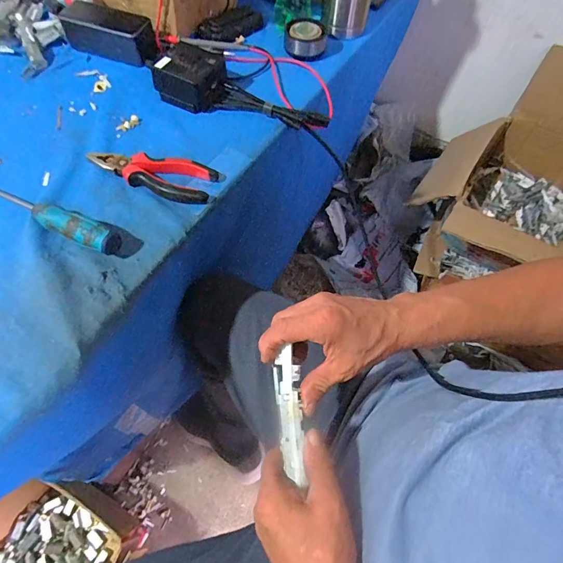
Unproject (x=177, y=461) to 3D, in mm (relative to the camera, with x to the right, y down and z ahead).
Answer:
(-244, 422, 887)

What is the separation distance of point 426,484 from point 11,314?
1.300 feet

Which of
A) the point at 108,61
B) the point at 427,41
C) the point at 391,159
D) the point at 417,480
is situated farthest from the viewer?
the point at 391,159

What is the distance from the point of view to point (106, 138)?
49.9 centimetres

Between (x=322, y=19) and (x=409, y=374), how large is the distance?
2.025ft

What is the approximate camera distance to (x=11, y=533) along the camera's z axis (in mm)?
770

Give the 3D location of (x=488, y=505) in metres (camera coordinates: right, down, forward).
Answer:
(0.132, 0.143, 0.241)

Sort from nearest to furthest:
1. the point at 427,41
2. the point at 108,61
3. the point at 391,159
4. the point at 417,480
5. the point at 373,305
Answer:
the point at 417,480, the point at 373,305, the point at 108,61, the point at 427,41, the point at 391,159

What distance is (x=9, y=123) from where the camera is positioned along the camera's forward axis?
1.653 ft

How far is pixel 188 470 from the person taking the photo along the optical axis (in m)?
0.877

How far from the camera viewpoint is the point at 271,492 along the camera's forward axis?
0.298m

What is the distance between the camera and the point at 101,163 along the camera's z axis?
0.459 meters

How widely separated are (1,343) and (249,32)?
593mm

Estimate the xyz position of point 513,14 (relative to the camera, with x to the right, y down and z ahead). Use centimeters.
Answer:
(47.8, -55.0, 77.9)

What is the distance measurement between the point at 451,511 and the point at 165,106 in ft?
1.850

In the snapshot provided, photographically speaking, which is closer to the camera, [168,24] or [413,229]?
[168,24]

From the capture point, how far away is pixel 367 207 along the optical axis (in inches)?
42.49

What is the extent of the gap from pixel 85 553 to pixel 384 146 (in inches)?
45.52

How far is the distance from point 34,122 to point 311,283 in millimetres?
679

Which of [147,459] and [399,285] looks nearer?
[147,459]

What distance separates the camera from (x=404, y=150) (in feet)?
3.353

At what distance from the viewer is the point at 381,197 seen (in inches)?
42.13

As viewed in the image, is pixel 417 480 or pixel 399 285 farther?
pixel 399 285
